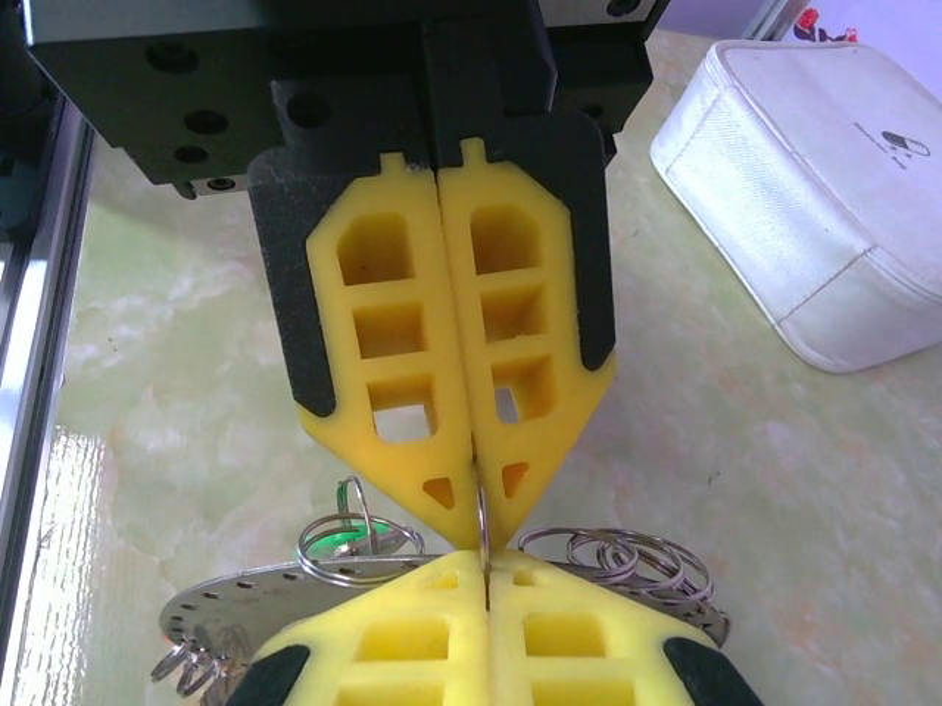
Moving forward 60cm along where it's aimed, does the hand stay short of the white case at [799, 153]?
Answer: No
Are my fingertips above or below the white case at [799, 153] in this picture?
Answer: In the picture, the fingertips are below the white case at [799, 153].
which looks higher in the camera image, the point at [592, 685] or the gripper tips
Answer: The gripper tips are higher in the camera image.
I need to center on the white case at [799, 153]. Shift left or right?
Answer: That's right.
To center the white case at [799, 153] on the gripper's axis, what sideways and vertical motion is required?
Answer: It's 21.7cm to the right and 3.5cm up in the gripper's frame.
